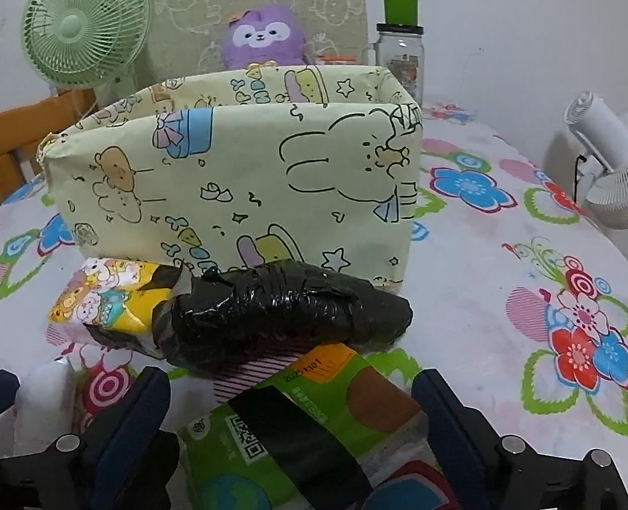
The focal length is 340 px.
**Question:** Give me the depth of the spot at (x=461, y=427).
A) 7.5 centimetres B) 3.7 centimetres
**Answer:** A)

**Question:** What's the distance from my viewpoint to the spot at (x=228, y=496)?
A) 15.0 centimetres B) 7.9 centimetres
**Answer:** B)

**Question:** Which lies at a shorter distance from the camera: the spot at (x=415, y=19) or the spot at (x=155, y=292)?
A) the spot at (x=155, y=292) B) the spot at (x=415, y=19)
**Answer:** A)

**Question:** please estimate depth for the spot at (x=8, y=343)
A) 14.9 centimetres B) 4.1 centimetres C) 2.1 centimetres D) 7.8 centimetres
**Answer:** A)

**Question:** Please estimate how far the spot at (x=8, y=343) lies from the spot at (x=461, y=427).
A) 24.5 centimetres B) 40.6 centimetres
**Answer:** A)

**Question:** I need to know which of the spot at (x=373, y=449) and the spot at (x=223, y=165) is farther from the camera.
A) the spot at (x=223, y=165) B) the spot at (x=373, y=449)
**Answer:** A)

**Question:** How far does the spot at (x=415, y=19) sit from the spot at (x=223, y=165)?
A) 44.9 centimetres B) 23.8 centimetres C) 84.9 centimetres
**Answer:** A)

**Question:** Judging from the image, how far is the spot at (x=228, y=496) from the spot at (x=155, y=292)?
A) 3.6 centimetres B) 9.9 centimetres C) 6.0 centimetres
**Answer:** B)

